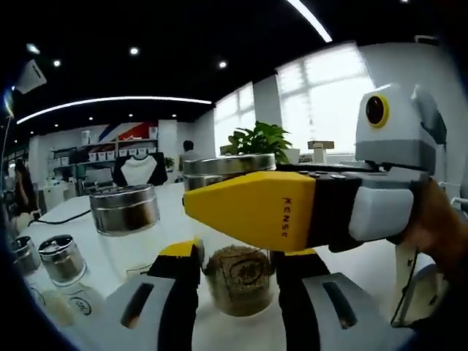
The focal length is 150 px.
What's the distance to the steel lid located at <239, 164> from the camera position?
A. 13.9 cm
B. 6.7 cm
B
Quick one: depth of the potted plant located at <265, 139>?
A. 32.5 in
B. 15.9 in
A
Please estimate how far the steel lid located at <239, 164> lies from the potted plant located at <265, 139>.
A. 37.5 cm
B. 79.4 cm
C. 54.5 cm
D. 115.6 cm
B
